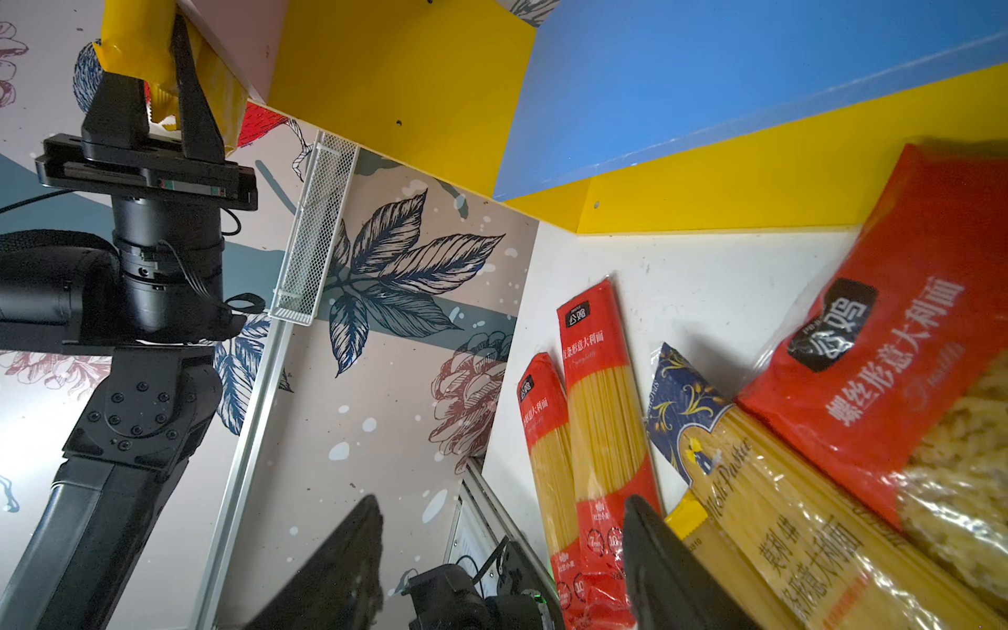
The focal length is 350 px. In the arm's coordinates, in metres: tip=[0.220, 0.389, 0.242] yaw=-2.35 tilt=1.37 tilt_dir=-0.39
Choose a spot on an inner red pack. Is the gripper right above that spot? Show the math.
Inner red pack: at (904, 331)
Where the gripper would land: (857, 549)
Gap right in the image ≈ 0.063 m
Gap up in the image ≈ 0.075 m
Image right, in the arm's axes = (cos(yaw), sin(yaw)) = (cos(-2.35), sin(-2.35)) = (-0.703, -0.711)
Image up, in the arm's axes = (-sin(yaw), cos(yaw)) = (0.711, -0.703)
Move = gap right · image right + gap up · image up = 0.063 · (-0.703, -0.711) + 0.075 · (0.711, -0.703) = (0.009, -0.098) m
New position = tip + move = (0.220, 0.389) + (0.009, -0.098) = (0.229, 0.291) m
Length of the move = √(0.009² + (-0.098)²) = 0.098 m
Lined up (within 0.02 m)? 0.098 ≥ 0.02, so no
